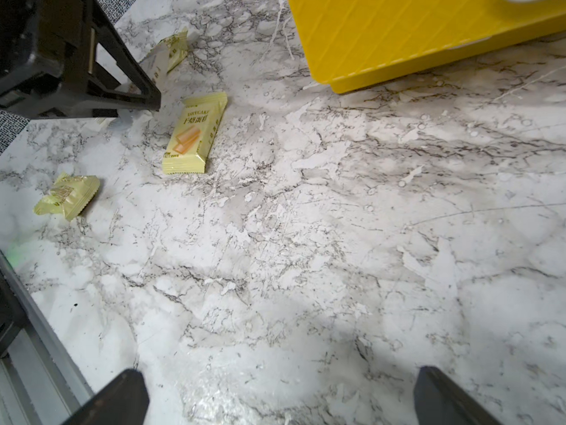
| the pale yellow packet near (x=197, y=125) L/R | Left. |
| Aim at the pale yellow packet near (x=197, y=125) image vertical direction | Up. |
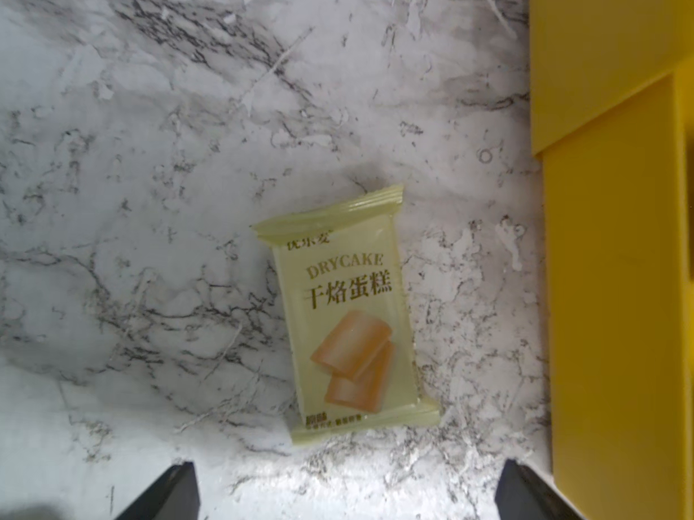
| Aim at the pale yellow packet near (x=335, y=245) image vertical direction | Up. |
